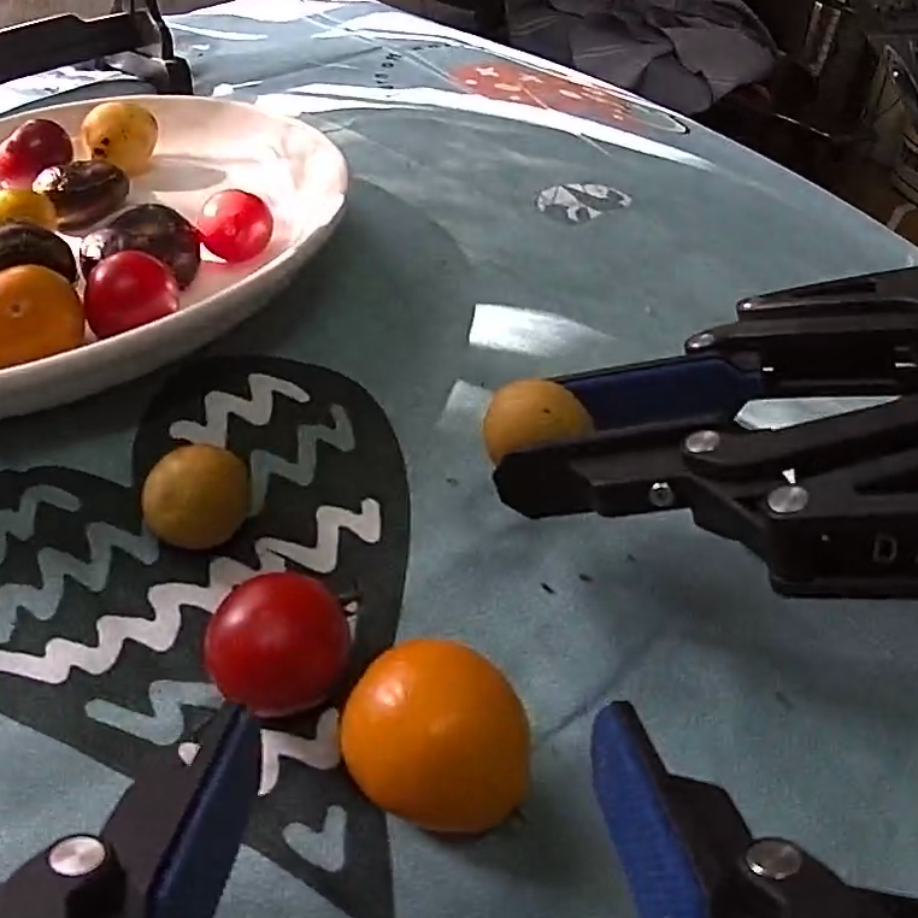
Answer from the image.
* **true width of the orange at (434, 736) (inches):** 1.4
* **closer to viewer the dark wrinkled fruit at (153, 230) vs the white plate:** dark wrinkled fruit
